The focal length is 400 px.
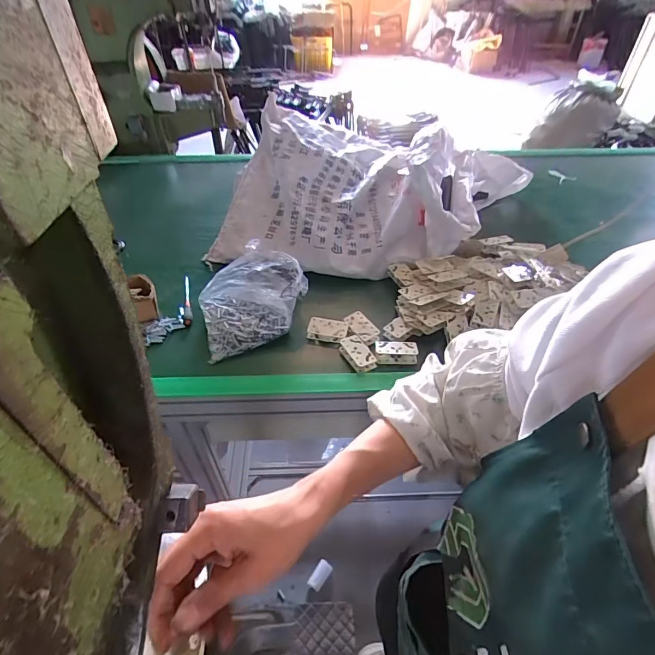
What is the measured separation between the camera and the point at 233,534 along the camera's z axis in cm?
27.6

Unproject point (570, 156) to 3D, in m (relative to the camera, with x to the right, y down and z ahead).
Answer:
(0.871, -0.613, 1.445)

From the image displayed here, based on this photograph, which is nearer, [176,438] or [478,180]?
[176,438]

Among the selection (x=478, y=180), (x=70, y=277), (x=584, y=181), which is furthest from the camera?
(x=584, y=181)

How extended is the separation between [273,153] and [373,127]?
1288mm

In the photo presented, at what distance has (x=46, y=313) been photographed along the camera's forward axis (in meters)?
0.172

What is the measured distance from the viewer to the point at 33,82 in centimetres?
11.8

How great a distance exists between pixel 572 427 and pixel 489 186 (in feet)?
3.752

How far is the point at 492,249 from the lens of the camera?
3.402 ft

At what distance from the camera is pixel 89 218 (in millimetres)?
154

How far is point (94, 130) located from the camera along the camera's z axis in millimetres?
150

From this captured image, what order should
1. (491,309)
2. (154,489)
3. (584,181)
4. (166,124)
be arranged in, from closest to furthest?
1. (154,489)
2. (491,309)
3. (584,181)
4. (166,124)

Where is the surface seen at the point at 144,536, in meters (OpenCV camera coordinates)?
(-0.096, 0.109, 0.211)

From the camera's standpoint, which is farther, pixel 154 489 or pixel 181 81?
pixel 181 81

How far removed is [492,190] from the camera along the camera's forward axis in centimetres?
121.3

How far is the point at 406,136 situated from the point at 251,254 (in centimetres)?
177.6

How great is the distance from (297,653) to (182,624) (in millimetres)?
944

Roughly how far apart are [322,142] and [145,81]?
111.2 centimetres

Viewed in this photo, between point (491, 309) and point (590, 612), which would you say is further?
point (491, 309)

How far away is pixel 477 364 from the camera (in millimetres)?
357

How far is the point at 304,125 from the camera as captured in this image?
3.628 feet

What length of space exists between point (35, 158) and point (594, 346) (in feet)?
0.855

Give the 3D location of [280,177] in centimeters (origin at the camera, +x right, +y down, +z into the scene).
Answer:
(-11.8, -38.0, 101.9)
